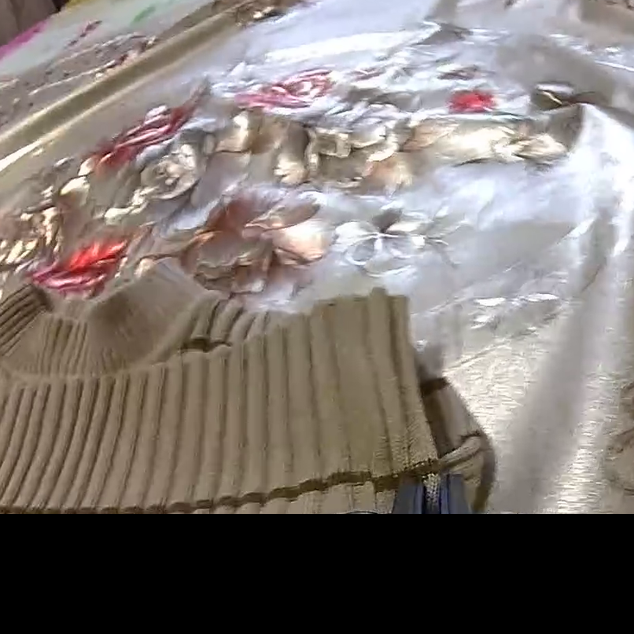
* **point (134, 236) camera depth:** 35.0 cm.
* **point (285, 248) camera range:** 29.2 cm.
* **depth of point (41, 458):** 23.3 cm.
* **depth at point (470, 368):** 20.1 cm.
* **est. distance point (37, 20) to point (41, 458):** 231.9 cm.
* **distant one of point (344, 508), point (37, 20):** Point (37, 20).
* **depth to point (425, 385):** 19.9 cm.
